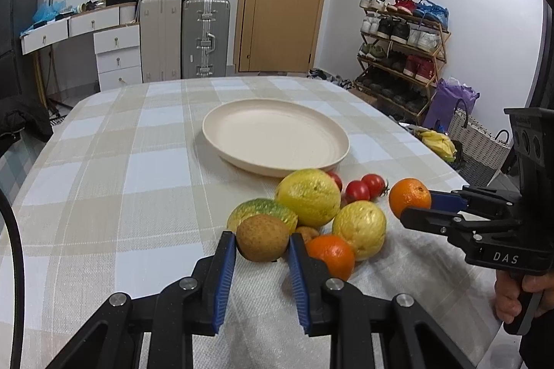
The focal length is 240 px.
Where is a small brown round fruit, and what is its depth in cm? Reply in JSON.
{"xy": [262, 235], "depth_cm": 11.8}
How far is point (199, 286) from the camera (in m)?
0.075
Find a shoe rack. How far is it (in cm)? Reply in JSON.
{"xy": [438, 57], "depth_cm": 130.0}
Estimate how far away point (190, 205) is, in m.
0.267
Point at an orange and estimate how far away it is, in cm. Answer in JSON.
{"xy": [332, 249], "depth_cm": 17.7}
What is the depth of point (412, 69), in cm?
147.9
